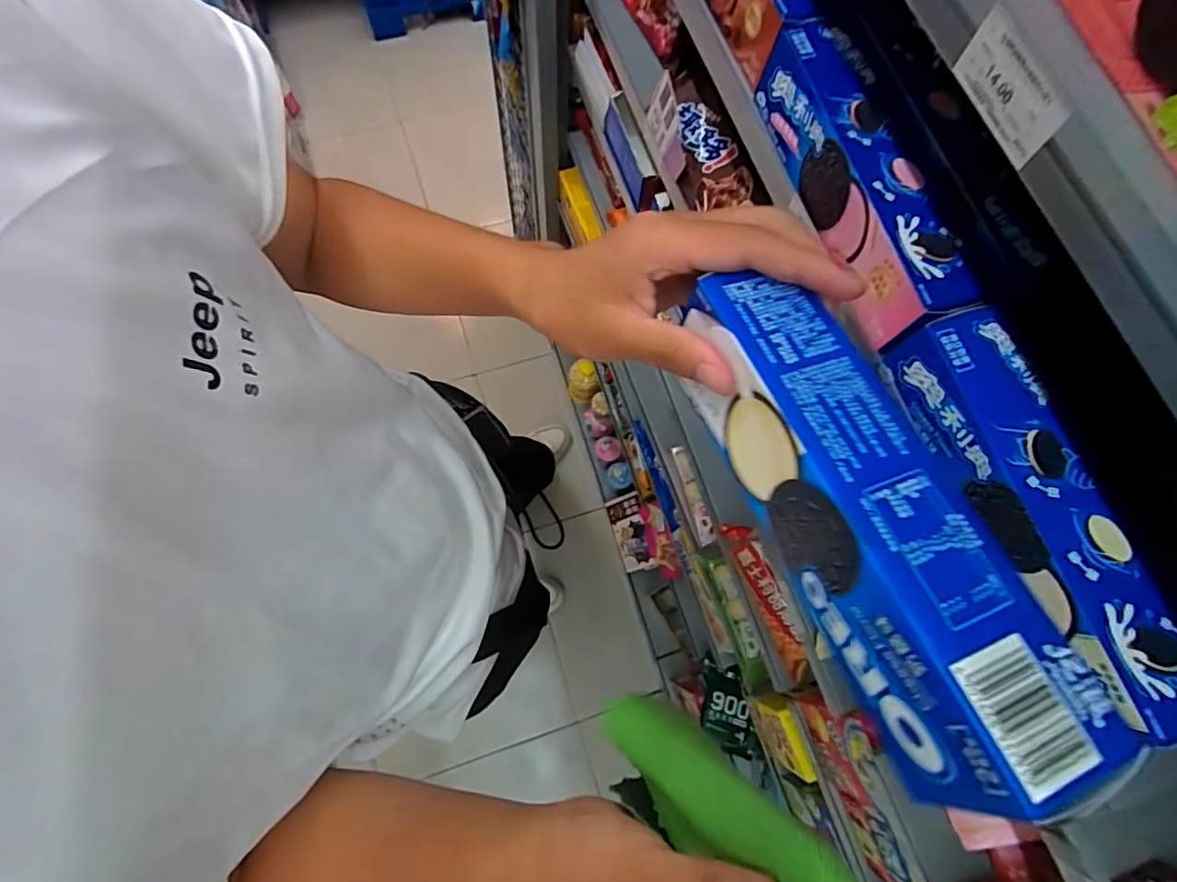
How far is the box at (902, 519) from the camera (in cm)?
21.8
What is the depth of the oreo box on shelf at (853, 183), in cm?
33.8
